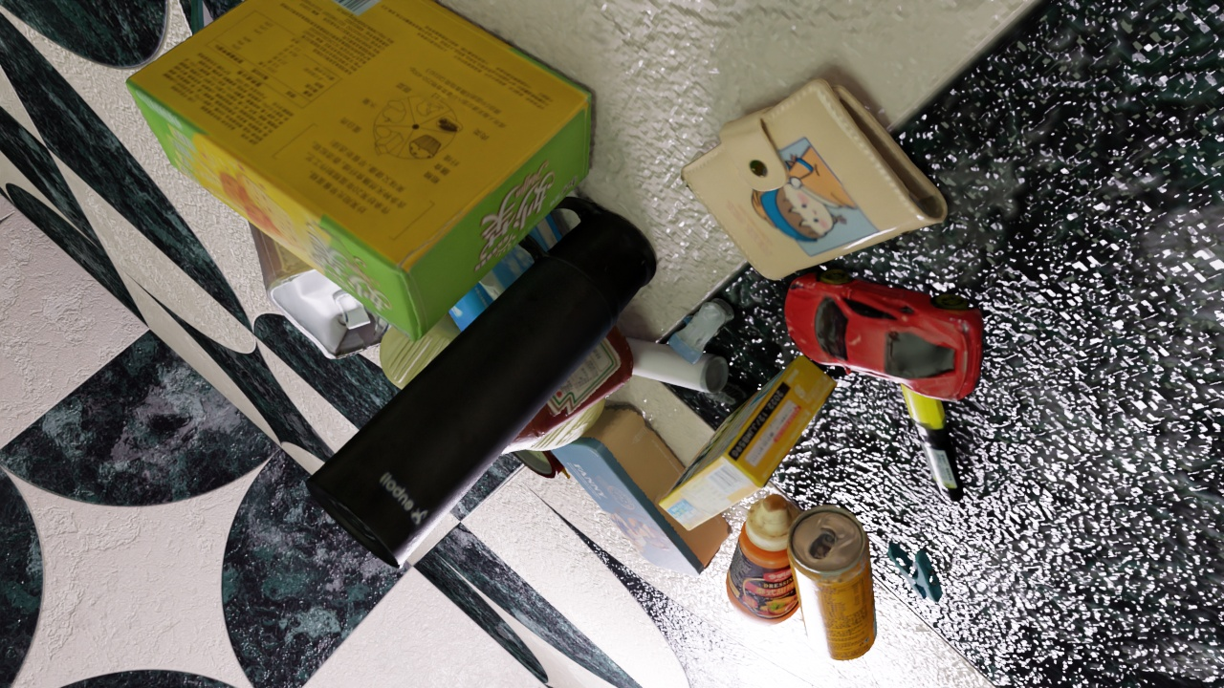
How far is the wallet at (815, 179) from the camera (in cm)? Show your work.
Endpoints: (683, 169), (947, 212)
True size ~ 12.6 cm
Size in the image = sqrt((947 - 683)**2 + (212 - 169)**2) = 267 px
Focal length ~ 880 px
Distance = focal length * true size / size in the image = 880 * 12.6 / 267 = 41.5 cm
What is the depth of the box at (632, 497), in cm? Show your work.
Endpoints: (590, 427), (709, 563)
True size ~ 16.1 cm
Size in the image = sqrt((709 - 590)**2 + (563 - 427)**2) = 181 px
Distance = focal length * true size / size in the image = 880 * 16.1 / 181 = 78.3 cm
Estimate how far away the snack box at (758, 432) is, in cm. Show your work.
Endpoints: (815, 364), (686, 528)
True size ~ 13.6 cm
Size in the image = sqrt((815 - 686)**2 + (528 - 364)**2) = 209 px
Distance = focal length * true size / size in the image = 880 * 13.6 / 209 = 57.3 cm
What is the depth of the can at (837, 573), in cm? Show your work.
Endpoints: (819, 506), (853, 659)
True size ~ 11.9 cm
Size in the image = sqrt((853 - 819)**2 + (659 - 506)**2) = 157 px
Distance = focal length * true size / size in the image = 880 * 11.9 / 157 = 66.7 cm
